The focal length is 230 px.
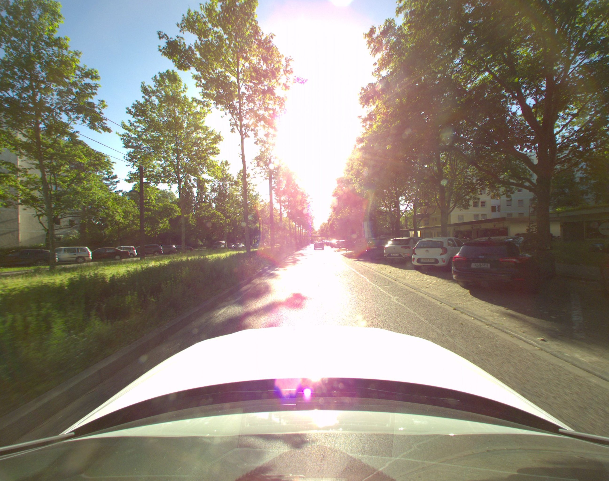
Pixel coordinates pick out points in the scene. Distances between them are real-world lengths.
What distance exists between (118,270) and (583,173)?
37.6 metres

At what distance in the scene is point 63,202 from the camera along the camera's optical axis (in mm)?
27487

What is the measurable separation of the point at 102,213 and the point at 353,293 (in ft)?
142

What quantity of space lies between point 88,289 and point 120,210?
3452cm

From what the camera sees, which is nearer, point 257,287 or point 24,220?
point 257,287

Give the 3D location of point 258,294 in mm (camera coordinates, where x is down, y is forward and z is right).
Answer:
(1605, 6691, -1490)

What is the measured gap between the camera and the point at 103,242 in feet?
123

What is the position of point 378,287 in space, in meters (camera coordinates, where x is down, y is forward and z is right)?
(1.56, 7.39, 2.26)

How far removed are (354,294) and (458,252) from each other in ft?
10.7

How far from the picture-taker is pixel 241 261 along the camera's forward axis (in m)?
9.47

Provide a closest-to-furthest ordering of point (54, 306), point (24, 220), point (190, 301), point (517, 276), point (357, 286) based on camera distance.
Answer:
point (54, 306), point (190, 301), point (517, 276), point (357, 286), point (24, 220)

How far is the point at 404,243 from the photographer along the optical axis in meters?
12.5

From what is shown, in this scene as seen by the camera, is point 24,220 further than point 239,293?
Yes

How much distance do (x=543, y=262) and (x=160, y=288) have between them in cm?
1032

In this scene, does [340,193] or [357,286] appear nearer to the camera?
[357,286]

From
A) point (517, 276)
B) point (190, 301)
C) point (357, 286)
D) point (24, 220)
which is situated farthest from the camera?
point (24, 220)

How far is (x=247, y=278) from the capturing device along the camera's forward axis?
339 inches

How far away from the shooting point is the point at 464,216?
155 feet

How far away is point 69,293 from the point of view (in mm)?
3557

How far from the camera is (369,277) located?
9353mm

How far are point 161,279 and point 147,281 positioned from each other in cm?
29

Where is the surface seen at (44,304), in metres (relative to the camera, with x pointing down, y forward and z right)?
(0.80, 2.83, -3.28)

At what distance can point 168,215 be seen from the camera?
138 ft
